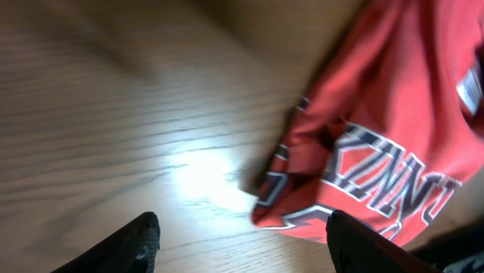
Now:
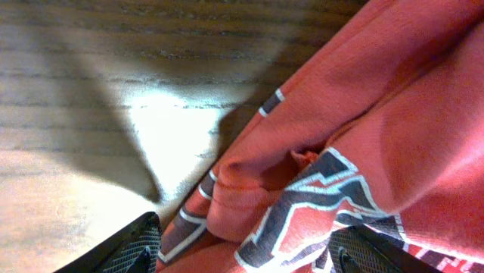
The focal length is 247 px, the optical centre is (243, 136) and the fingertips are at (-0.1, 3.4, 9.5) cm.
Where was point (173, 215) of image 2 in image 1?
[262, 176]
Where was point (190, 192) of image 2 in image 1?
[269, 160]
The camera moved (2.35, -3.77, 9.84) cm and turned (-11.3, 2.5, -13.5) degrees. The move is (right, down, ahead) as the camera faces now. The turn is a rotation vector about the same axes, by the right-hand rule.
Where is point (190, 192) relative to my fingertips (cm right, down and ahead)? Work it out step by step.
In image 1: (269, 160)
Lens distortion: small
Without the rotation = (269, 160) rotated by (11.3, -2.5, 13.5) degrees = (258, 116)
Parallax in y = 116 - 192 = -76 px
Pixels from centre = 116 - 136 = -20 px
Depth = (focal length * move down - pixels from centre * move ahead) / parallax = (247 * (-3.77) - (-20) * 9.84) / (-76) = (-931.19 - (-196.8)) / (-76) = -734.39 / (-76) = 9.7 cm
Right of the camera = (x - centre x) * depth / focal length = (190 - 243) * 9.7 / 247 = -2.1 cm
Down from the camera = (y - centre y) * depth / focal length = (192 - 136) * 9.7 / 247 = 2.2 cm
Offset = (right, down, depth) - fingertips = (-2.1, 2.2, 9.7) - (-0.1, 3.4, 9.5) = (-2.0, -1.2, 0.2) cm
Between the fingers? maybe
